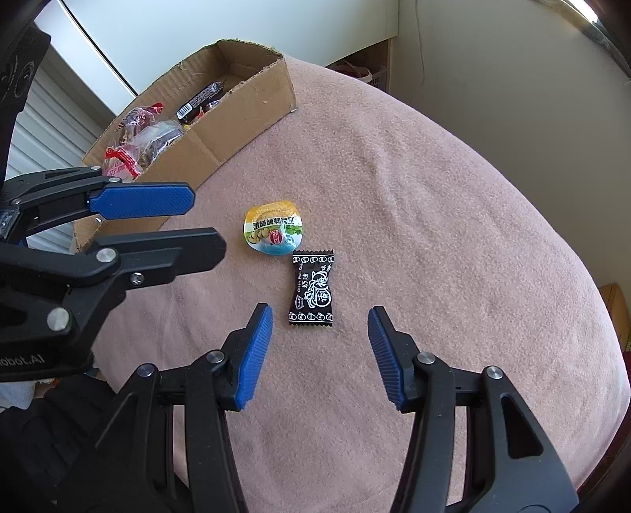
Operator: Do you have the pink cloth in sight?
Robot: yes
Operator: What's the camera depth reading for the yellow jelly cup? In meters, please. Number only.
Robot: 0.159
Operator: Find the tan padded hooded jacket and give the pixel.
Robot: not visible
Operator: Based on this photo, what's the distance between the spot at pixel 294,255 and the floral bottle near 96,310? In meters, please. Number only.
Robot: not in the image
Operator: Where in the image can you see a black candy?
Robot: 312,291
